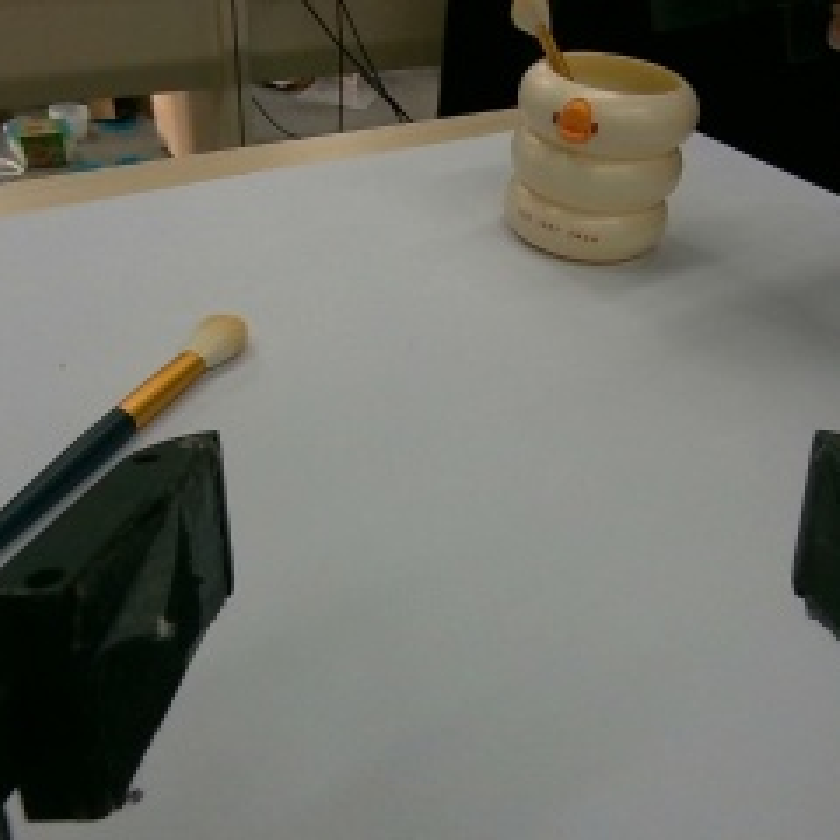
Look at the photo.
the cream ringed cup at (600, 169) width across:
10 cm.
